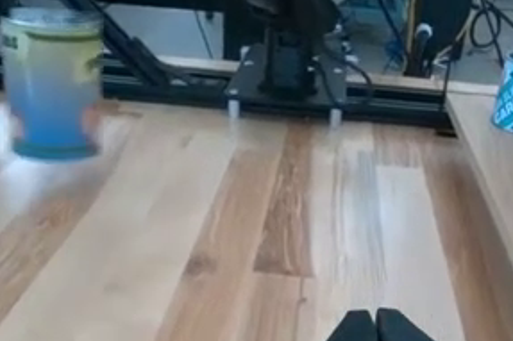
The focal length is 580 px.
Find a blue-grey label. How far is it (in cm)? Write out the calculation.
Pixel: (54, 75)
Edge pixels: (52, 40), (52, 158)
Span in pixels = 158 - 40 = 118 px
True span ≈ 9.8 cm
Distance from the camera = focal length * true span / span in pixels = 580 * 9.8 / 118 = 48.2 cm
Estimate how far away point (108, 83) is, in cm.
63.5
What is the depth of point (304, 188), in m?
0.499
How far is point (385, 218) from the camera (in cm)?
46.5
